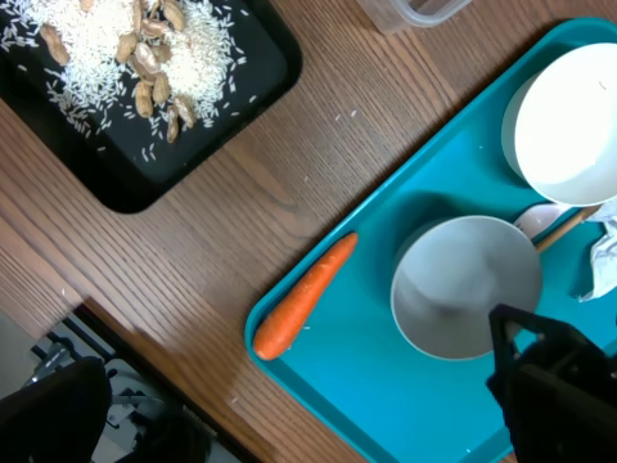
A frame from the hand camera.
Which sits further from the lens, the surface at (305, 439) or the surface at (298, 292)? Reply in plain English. Between the surface at (298, 292) and the surface at (305, 439), the more distant from the lens is the surface at (305, 439).
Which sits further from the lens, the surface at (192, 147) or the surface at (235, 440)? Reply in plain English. Between the surface at (235, 440) and the surface at (192, 147), the more distant from the lens is the surface at (235, 440).
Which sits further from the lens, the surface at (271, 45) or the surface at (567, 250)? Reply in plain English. Between the surface at (567, 250) and the surface at (271, 45), the more distant from the lens is the surface at (567, 250).
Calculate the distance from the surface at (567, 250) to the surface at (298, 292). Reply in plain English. The straight-line distance between the surface at (567, 250) and the surface at (298, 292) is 0.252 meters.
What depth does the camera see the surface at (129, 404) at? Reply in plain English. The camera is separated from the surface at (129, 404) by 0.373 meters.
